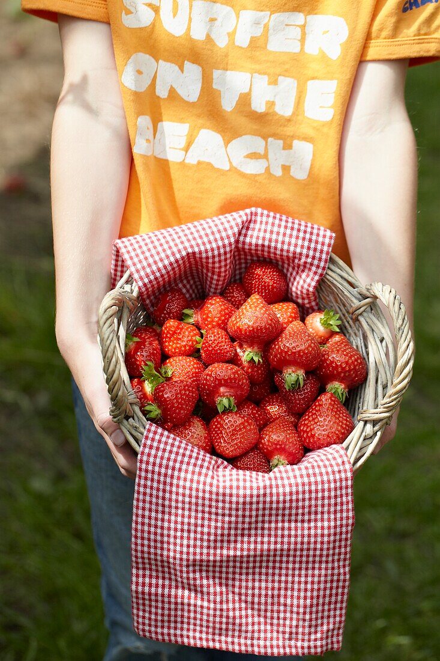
**Question:** How broad is the strawberry at (254, 326) (mm)? Tell me briefly.
**Answer:** Around 44 millimeters, I'd say.

**Question:** Measure longest side of the wicker basket at (355, 328). I need it in mm. Tell me briefly.
**Answer:** Estimated 255 millimeters.

**Question:** For this image, determine the depth of the red gingham cloth at (221, 509). I need it in mm. Tell me briefly.
**Answer:** Approximately 786 millimeters.

